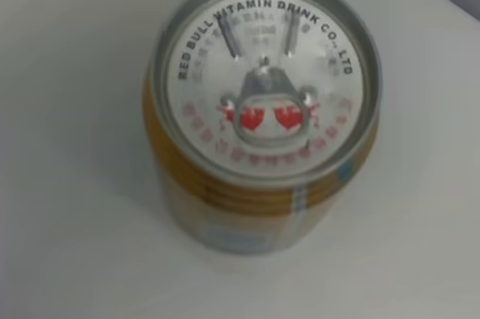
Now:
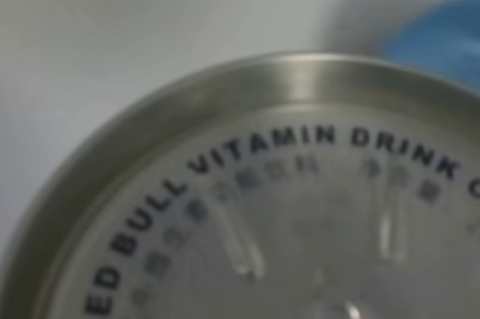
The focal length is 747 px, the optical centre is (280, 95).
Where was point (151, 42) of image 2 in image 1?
out of view
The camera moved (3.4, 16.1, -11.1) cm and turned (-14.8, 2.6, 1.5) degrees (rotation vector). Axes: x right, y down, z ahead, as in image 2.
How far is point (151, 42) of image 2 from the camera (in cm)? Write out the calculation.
In image 1: out of view, so can't triangulate
Depth by eye ≈ 36.4 cm
